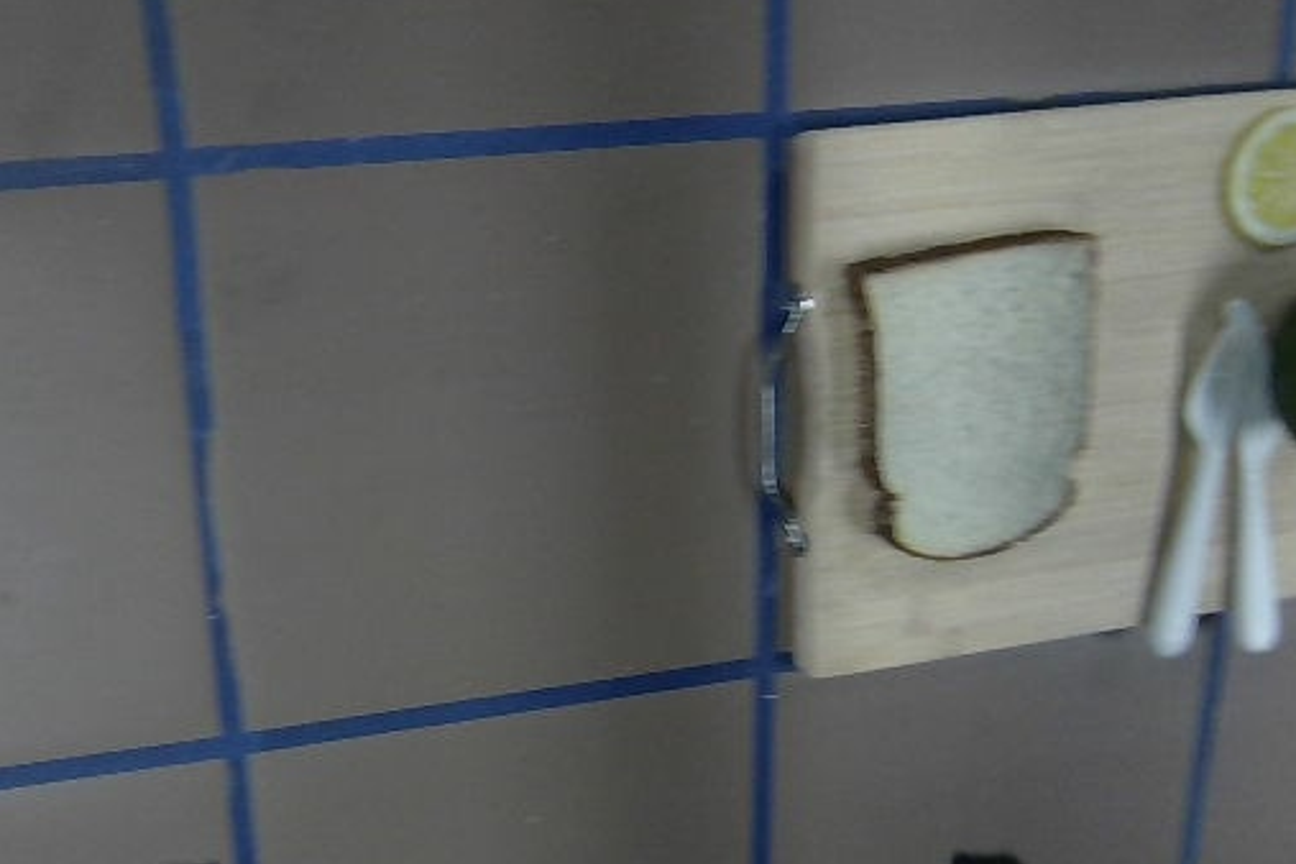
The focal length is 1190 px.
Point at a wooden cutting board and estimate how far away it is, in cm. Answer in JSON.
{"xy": [1131, 175], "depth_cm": 50.0}
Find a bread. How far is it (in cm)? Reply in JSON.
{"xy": [977, 333], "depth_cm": 49.1}
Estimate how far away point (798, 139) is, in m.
0.479
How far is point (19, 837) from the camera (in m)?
0.494
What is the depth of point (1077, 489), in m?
0.531
